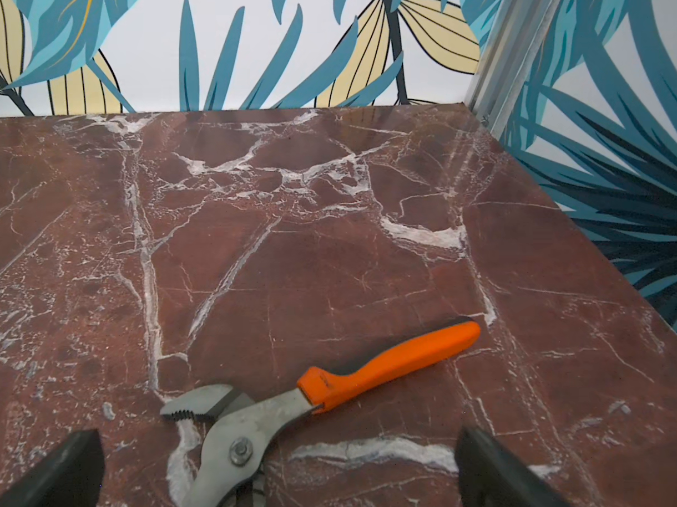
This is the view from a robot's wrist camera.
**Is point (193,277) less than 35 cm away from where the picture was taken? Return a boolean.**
true

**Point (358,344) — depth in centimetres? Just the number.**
23.2

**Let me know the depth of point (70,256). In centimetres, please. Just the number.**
23.4

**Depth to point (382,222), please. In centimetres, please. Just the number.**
30.5

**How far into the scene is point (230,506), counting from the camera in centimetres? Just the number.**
16.0

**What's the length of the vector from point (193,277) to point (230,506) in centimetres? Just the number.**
12.9

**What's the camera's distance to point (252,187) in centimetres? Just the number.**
31.1

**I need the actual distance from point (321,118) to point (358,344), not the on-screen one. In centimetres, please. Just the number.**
25.1

